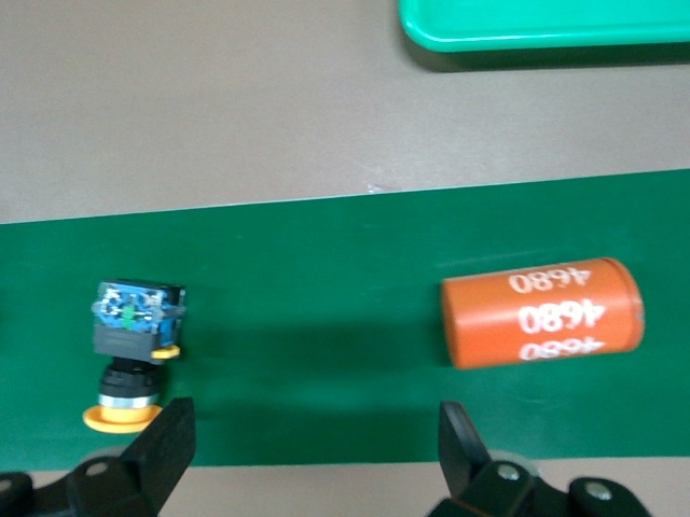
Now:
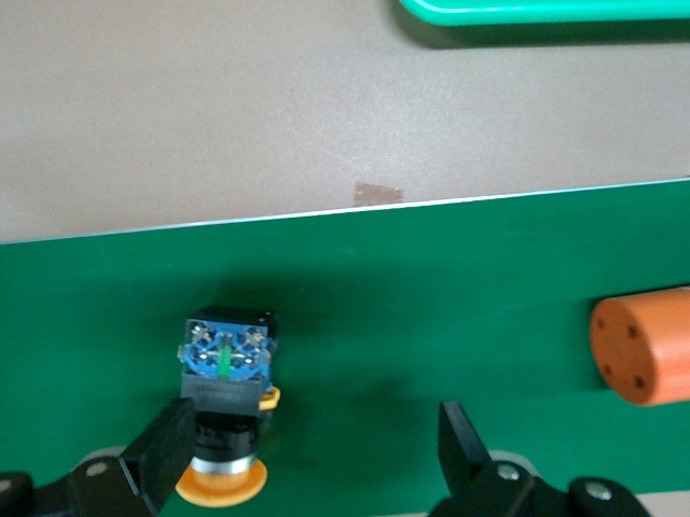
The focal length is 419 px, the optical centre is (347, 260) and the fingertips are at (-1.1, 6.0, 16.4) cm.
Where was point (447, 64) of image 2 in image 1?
[450, 85]
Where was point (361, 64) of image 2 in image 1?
[376, 85]
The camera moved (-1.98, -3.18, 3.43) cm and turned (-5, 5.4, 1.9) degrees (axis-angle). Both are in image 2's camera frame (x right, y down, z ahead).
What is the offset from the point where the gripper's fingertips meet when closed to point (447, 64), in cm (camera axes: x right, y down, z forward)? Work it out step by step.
Match in image 1: (450, 85)
Lens distortion: small
Without the rotation = (450, 85) rotated by (5, -5.4, -1.9) degrees = (406, 41)
Shift in x = 406 − 447 = -41 px
Pixels from centre = 406 − 347 = 59 px
Depth = (focal length × move right − pixels from centre × move ahead) ÷ shift = (419 × (-1.98) − 59 × 3.43) ÷ (-41) = (-829.62 − 202.37) ÷ (-41) = -1031.99 ÷ (-41) = 25.2 cm
Right of the camera ≈ 6.1 cm
Down from the camera ≈ -11.9 cm
From the fingertips = (right, down, depth) − fingertips = (6.1, -11.9, 25.2) − (-1.1, 6.0, 16.4) = (7.2, -17.9, 8.8) cm
Would the fingertips close on that exact spot? no
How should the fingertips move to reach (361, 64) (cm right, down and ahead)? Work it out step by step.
Match in image 1: (376, 85)
Lens distortion: small
Without the rotation = (376, 85) rotated by (5, -5.4, -1.9) degrees = (330, 40)
Shift in x = 330 − 361 = -31 px
Pixels from centre = 330 − 347 = -17 px
Depth = (focal length × move right − pixels from centre × move ahead) ÷ shift = (419 × (-1.98) − (-17) × 3.43) ÷ (-31) = (-829.62 − (-58.31)) ÷ (-31) = -771.31 ÷ (-31) = 24.9 cm
Right of the camera ≈ 0.8 cm
Down from the camera ≈ -11.8 cm
From the fingertips = (right, down, depth) − fingertips = (0.8, -11.8, 24.9) − (-1.1, 6.0, 16.4) = (1.9, -17.8, 8.5) cm
Would the fingertips close on that exact spot? no
